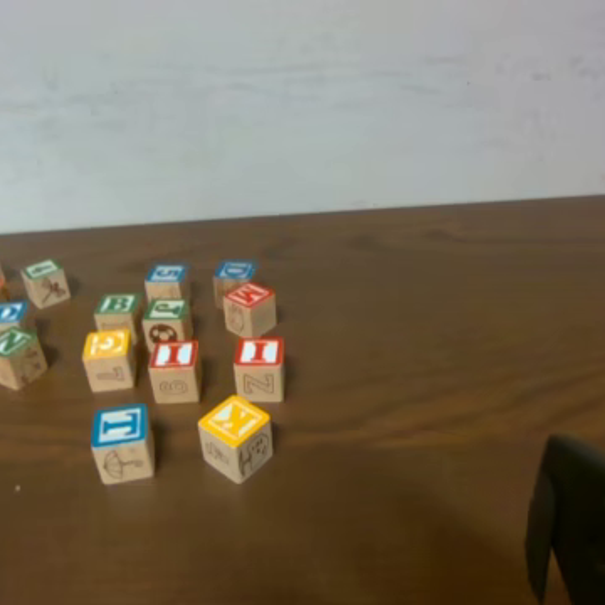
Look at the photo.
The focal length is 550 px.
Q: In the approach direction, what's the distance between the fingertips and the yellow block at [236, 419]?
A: 17.8 centimetres
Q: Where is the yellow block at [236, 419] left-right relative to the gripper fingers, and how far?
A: 0.7 centimetres to the left
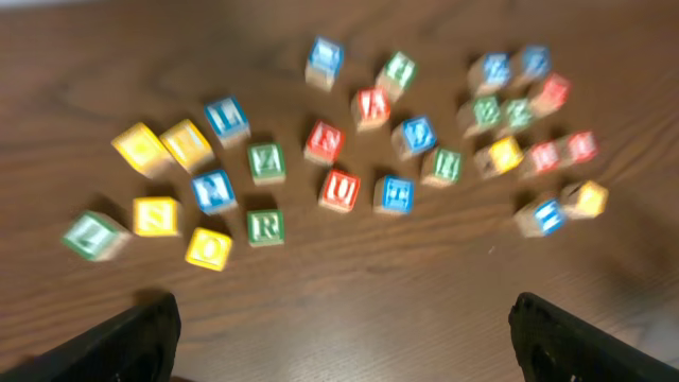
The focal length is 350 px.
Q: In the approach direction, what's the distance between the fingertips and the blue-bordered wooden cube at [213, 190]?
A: 20.0 centimetres
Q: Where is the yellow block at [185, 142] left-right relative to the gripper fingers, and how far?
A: 13.8 centimetres to the left
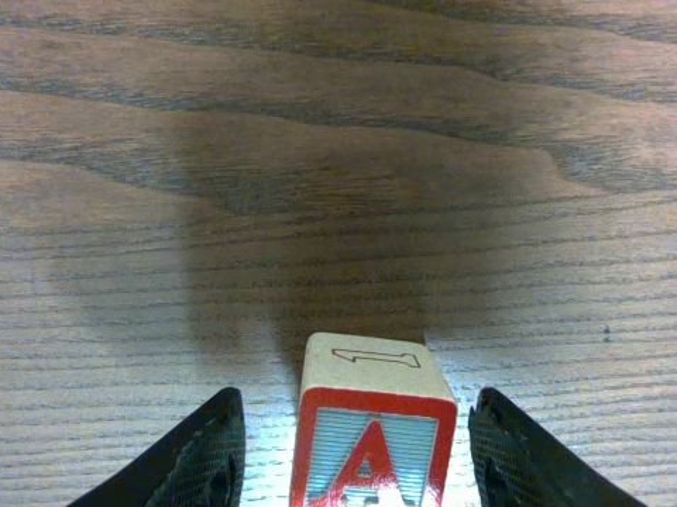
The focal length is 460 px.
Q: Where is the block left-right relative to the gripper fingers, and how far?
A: 0.5 centimetres to the right
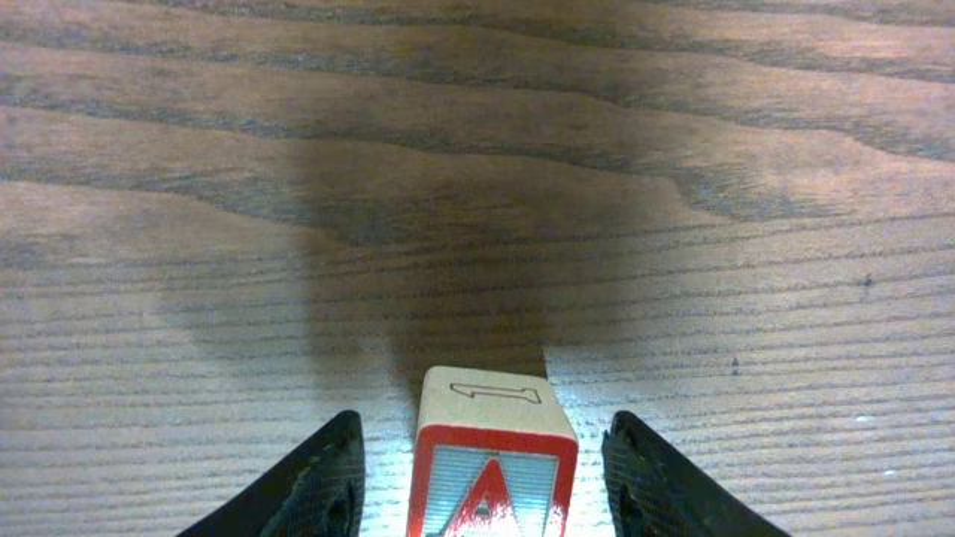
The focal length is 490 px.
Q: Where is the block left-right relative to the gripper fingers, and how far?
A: 0.4 centimetres to the right
